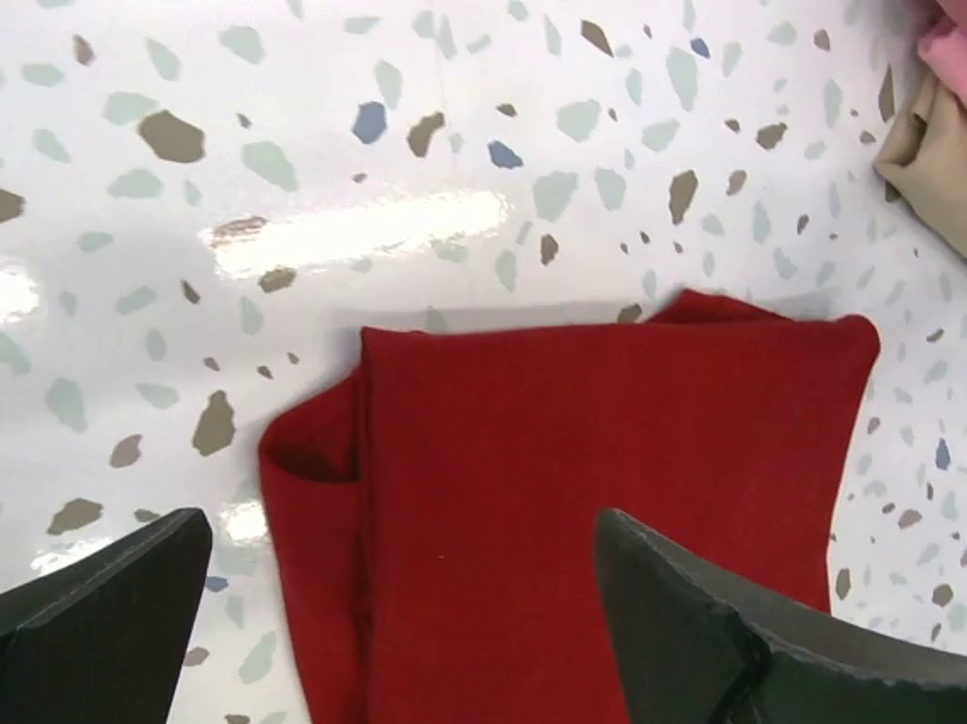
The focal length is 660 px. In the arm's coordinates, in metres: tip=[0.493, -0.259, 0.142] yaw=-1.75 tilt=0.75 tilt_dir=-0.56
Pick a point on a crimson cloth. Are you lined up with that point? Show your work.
Crimson cloth: pixel (436, 487)
Going straight down, the gripper lands at: (312, 432)
Error right in the image ≈ 0.043 m
Error up in the image ≈ -0.020 m
Image right, in the arm's axes = (cos(yaw), sin(yaw)) = (cos(-1.75), sin(-1.75)) = (-0.178, -0.984)
Image up, in the arm's axes = (-sin(yaw), cos(yaw)) = (0.984, -0.178)
Move = error right × image right + error up × image up = 0.043 × (-0.178, -0.984) + (-0.020) × (0.984, -0.178) = (-0.027, -0.039) m
Goal = tip + move = (0.493, -0.259) + (-0.027, -0.039) = (0.466, -0.298) m
Distance to move = √((-0.027)² + (-0.039)²) = 0.047 m
Lined up (within 0.02 m)? 0.047 ≥ 0.02, so no
